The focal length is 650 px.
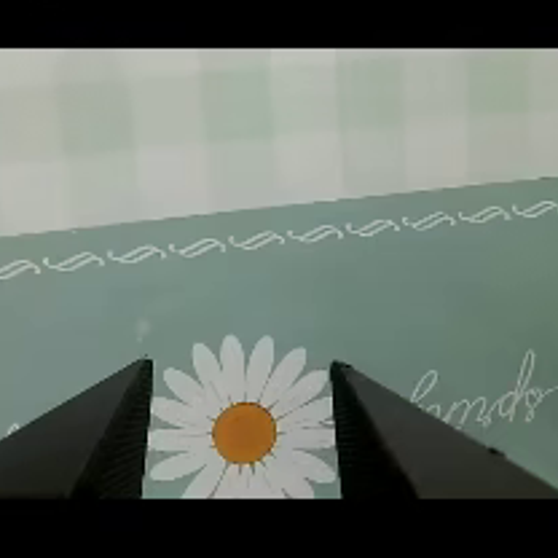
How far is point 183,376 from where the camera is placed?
0.37m

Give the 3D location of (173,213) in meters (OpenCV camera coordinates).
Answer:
(-0.060, -0.037, 0.361)

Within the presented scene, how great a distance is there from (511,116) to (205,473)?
0.28 m

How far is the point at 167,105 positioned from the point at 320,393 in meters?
0.19

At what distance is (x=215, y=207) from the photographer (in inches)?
14.35

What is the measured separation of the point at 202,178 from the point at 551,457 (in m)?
0.28

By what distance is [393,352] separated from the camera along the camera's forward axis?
0.39m

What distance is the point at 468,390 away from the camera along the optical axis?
0.40m

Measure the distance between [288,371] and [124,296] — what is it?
105 mm

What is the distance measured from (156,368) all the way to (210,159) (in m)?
0.12

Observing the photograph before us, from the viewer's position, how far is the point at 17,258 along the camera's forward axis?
1.140ft

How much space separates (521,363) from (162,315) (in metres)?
0.22

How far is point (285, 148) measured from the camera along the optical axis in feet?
1.21

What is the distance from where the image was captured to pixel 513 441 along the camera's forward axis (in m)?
0.41

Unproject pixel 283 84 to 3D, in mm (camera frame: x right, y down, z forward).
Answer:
(2, -109, 363)

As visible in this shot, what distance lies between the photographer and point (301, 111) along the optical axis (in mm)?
367

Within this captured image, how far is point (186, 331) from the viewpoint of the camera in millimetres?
368

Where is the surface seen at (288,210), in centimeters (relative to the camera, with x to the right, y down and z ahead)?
(0.5, -3.9, 37.2)
